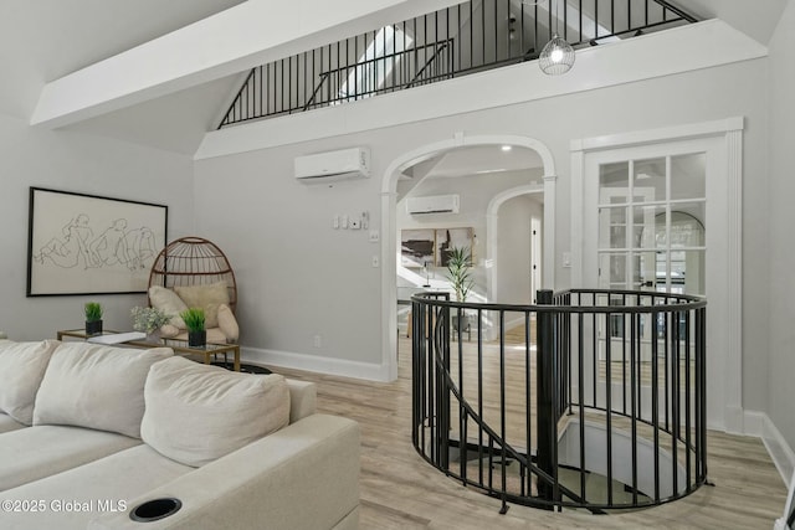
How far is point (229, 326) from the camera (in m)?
4.707
